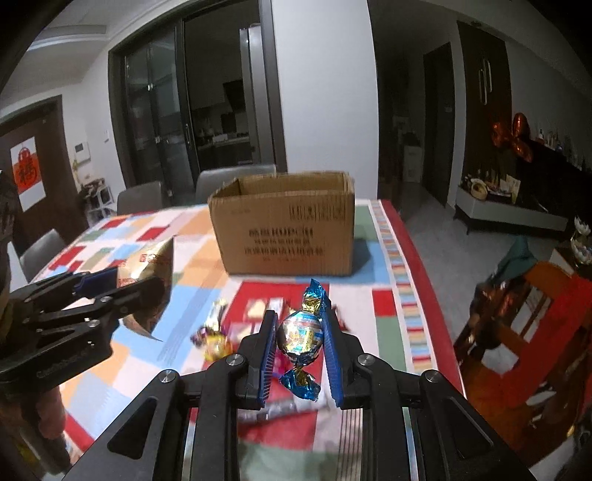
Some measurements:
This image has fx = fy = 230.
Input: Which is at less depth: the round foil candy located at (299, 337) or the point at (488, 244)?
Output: round foil candy located at (299, 337)
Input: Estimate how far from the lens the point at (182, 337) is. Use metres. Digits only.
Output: 0.306
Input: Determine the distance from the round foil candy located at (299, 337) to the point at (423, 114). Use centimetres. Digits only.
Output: 377.3
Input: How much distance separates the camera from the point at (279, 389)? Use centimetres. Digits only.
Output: 23.7
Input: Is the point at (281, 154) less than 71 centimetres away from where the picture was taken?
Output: nope
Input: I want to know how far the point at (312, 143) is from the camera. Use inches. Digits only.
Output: 52.2
